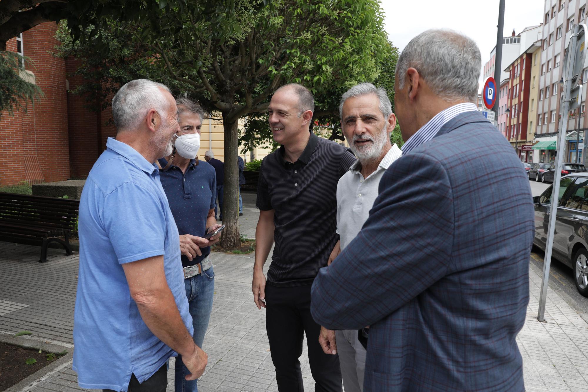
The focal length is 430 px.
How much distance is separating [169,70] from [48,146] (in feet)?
37.8

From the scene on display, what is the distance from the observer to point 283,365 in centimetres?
277

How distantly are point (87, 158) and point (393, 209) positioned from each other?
19761mm

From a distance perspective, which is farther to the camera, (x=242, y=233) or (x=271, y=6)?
(x=242, y=233)

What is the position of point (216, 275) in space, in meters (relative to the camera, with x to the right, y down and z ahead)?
(-1.26, 1.29, 6.96)

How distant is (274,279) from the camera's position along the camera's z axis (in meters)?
2.76

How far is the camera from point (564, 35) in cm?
4375

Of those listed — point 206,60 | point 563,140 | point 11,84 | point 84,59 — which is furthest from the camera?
point 84,59

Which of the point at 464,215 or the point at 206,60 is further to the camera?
the point at 206,60

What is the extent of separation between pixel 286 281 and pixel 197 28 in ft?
13.1

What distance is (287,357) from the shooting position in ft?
9.01

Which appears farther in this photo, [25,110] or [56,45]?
[56,45]

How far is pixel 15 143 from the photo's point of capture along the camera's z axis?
48.2 feet

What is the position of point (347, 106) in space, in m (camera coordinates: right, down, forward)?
(0.31, -0.52, 2.49)

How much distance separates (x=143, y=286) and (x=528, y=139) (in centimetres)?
6626

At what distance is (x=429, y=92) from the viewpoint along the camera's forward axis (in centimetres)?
133

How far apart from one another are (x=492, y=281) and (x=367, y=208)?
1.14 m

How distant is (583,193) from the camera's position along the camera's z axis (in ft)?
23.0

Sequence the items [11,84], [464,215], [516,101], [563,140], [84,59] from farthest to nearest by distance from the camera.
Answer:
[516,101] → [84,59] → [11,84] → [563,140] → [464,215]

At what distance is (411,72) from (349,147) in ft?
4.70

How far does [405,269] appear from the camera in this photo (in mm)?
1139

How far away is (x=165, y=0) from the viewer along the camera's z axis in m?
3.60

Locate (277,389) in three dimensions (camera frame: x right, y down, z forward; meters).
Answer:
(-0.14, 1.64, 3.63)
